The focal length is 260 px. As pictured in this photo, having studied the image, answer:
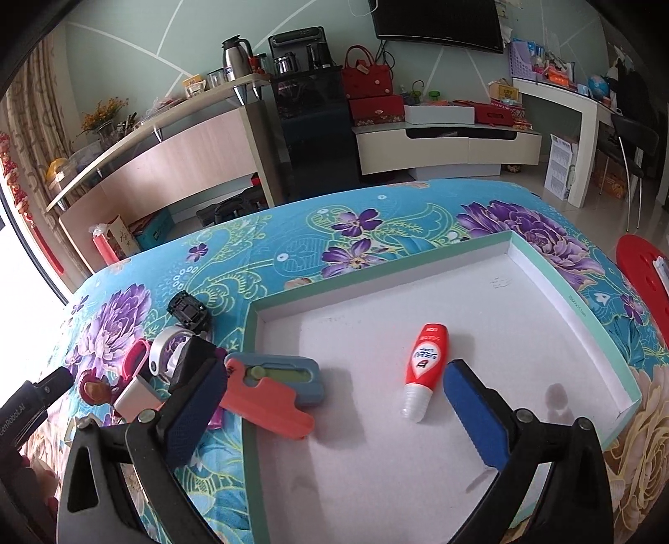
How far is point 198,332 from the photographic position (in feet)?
0.792

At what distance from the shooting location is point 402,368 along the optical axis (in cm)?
18.5

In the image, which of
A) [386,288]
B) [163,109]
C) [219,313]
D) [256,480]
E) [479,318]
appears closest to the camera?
[256,480]

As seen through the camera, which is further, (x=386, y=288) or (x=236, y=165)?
(x=236, y=165)

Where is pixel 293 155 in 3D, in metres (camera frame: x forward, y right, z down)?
(1.100, -0.189, -0.631)

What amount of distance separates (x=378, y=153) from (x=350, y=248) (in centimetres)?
108.3

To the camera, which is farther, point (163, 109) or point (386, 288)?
point (163, 109)

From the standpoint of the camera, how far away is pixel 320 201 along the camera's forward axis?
0.394m

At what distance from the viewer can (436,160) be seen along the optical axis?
1193 millimetres

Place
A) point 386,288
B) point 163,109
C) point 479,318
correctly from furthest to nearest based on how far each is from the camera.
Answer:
point 163,109
point 386,288
point 479,318

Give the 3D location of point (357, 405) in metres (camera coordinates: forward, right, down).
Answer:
(0.171, 0.018, 0.085)

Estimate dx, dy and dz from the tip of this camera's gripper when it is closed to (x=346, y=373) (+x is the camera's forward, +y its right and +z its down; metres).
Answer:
(0.062, 0.009, 0.030)

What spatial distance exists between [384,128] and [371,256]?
114.3cm

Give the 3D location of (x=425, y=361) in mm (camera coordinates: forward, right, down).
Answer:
(163, 63, 51)

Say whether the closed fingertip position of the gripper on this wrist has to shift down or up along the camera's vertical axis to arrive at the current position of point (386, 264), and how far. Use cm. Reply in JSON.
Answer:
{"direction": "up", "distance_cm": 5.8}

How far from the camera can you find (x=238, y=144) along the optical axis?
115.2cm

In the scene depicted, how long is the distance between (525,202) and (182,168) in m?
1.563

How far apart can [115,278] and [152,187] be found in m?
1.208

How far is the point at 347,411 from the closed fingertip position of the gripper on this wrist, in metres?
0.067

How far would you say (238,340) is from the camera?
0.238 meters

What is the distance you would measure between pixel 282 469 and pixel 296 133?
1.221 metres

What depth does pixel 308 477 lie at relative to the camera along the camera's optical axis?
138 mm

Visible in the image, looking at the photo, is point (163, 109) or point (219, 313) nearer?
point (219, 313)

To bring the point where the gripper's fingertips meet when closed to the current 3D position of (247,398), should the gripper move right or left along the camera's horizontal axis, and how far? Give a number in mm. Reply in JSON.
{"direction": "left", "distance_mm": 55}

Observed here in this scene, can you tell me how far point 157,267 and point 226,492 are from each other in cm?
37.5

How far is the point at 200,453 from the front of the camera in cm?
15.7

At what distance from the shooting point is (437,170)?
4.219 feet
